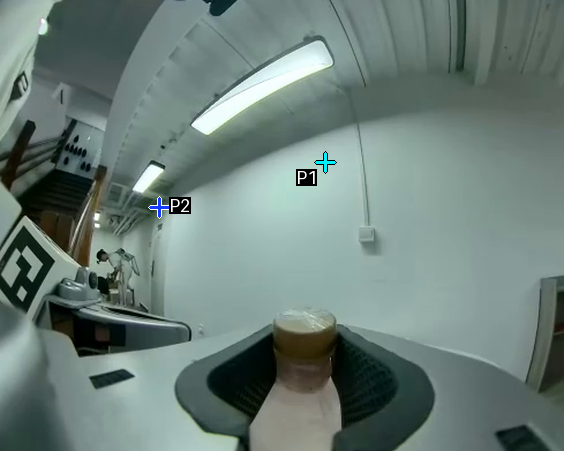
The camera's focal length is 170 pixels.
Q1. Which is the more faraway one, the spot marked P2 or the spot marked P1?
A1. The spot marked P2.

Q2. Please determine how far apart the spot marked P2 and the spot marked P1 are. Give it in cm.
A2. 416 centimeters.

